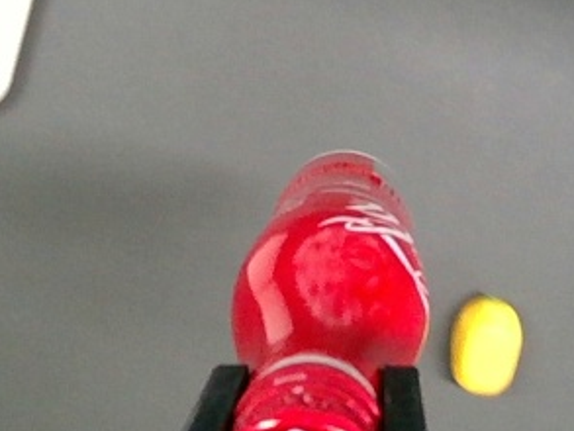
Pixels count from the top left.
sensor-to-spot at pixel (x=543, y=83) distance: 58.8 centimetres
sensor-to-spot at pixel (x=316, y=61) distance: 59.6 centimetres
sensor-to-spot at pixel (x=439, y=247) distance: 62.3 centimetres
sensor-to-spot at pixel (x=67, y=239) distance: 63.9 centimetres
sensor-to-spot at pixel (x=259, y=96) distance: 60.5 centimetres
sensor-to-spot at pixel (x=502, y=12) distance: 57.8 centimetres
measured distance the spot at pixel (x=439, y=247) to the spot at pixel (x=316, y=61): 18.4 centimetres
